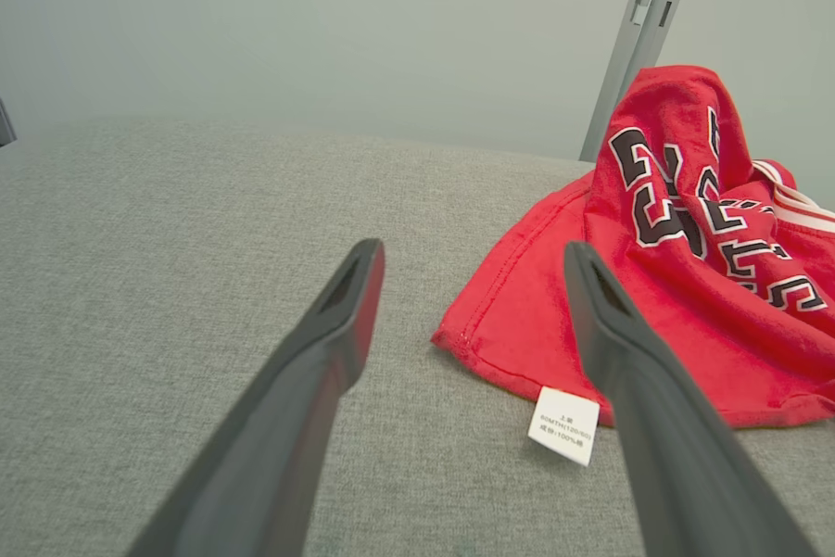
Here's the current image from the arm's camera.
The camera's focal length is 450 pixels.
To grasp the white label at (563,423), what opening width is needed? Maybe 2.6 centimetres.
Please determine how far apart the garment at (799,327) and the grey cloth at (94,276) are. Close to 37.5 centimetres.
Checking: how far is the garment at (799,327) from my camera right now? 23.6 centimetres or so.
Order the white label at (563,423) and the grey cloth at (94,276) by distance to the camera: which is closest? The white label is nearer.
